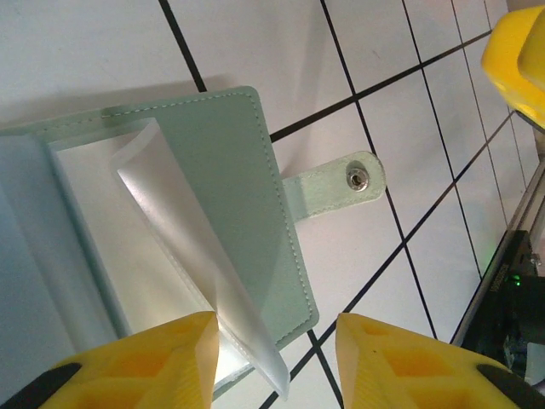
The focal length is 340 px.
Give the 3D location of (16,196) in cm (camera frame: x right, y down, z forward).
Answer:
(-7.1, -0.3, 9.4)

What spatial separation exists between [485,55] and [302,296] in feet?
0.361

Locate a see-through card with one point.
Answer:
(187, 247)

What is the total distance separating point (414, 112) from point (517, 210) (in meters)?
0.251

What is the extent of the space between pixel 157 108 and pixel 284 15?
93 mm

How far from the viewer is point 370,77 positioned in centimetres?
21.3

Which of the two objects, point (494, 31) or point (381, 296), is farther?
point (381, 296)

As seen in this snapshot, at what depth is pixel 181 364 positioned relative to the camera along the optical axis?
0.064 metres

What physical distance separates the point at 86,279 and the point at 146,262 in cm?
1.9

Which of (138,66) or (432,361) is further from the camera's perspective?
(138,66)

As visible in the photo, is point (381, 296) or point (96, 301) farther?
point (381, 296)

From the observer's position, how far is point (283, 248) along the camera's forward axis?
144 mm

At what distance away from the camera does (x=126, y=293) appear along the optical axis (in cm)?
11.0

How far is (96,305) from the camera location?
0.336 feet

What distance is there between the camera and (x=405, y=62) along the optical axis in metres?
0.244

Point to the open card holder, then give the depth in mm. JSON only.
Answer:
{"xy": [247, 170], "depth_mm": 134}

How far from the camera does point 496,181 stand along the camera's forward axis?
0.355 metres

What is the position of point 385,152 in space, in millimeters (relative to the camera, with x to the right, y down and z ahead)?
(74, -35, 218)

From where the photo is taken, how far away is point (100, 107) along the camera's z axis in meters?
0.109
